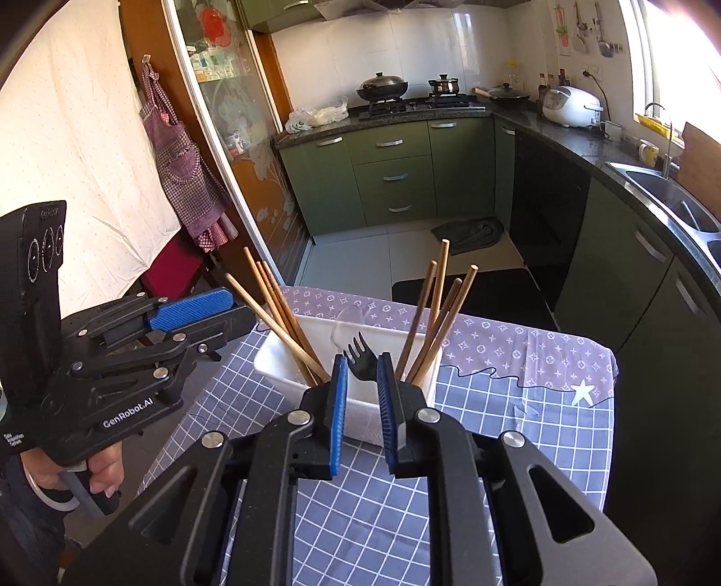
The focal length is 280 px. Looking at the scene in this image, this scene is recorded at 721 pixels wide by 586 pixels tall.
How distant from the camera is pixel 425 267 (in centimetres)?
154.3

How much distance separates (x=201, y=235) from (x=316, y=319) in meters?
1.194

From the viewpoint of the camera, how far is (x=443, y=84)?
49.44 inches

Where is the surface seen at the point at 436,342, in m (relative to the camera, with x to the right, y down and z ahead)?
(0.051, 0.029, 0.176)

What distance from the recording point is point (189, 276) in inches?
49.50

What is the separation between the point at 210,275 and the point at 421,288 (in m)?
1.192

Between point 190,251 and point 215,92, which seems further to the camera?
point 190,251

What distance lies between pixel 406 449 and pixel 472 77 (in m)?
2.196

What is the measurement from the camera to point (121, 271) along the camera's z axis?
73.8 centimetres

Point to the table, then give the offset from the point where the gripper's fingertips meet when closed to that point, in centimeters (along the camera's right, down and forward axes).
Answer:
(517, 405), offset (18.9, 9.2, 14.4)

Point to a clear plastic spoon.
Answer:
(344,325)

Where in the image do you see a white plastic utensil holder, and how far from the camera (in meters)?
[288,360], 0.247 meters

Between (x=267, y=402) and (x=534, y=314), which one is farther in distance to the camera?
(x=534, y=314)

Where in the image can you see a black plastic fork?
(359, 358)

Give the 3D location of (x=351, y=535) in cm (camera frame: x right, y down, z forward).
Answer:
(-0.7, 25.2, 21.4)

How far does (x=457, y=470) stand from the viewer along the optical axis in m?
0.054

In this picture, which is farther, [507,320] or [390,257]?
[390,257]

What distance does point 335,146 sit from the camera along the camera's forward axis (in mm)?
1402

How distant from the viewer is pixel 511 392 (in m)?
0.288

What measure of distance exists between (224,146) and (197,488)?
4.184ft

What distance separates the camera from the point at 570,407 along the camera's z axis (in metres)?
0.247
